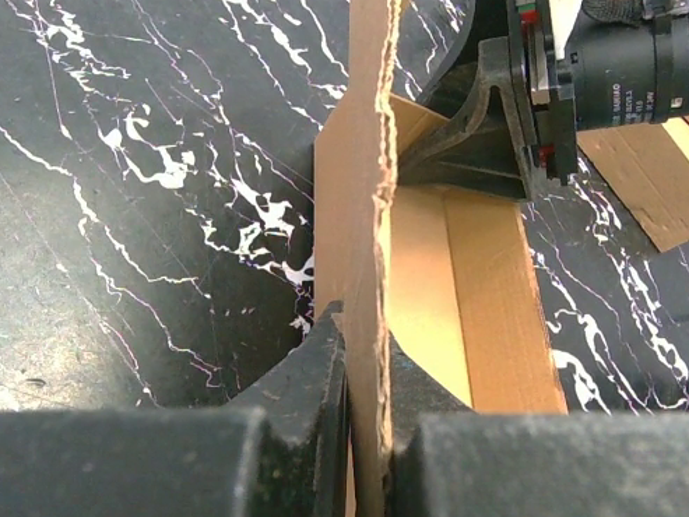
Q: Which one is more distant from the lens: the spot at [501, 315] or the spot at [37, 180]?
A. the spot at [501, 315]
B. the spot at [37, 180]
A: A. the spot at [501, 315]
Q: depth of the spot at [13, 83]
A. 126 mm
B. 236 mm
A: B. 236 mm
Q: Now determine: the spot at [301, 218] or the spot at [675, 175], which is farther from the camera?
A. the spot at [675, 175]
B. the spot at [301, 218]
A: A. the spot at [675, 175]
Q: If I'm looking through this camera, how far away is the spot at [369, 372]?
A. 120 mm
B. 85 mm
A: B. 85 mm
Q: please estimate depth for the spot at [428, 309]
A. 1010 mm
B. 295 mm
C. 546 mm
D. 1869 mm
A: B. 295 mm
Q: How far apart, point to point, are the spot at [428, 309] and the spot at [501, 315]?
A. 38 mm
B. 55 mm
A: A. 38 mm
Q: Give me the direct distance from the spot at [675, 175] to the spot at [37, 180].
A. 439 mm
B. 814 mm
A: A. 439 mm
